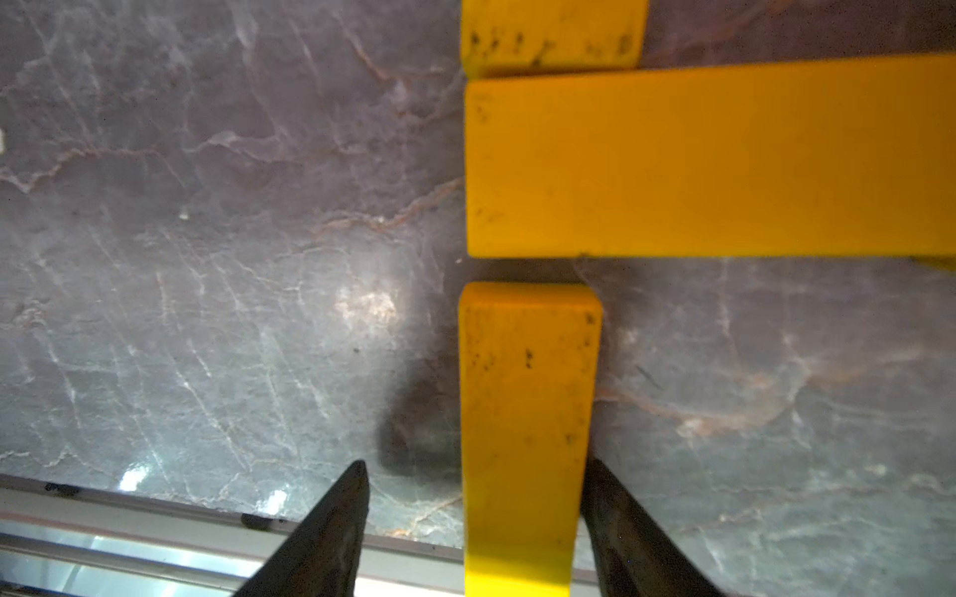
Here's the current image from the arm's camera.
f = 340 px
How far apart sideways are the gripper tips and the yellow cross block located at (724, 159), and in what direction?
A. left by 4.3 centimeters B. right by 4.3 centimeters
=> B. right by 4.3 centimeters
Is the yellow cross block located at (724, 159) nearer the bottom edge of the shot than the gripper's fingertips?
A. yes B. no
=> B. no
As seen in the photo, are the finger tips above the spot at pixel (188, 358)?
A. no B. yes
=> A. no
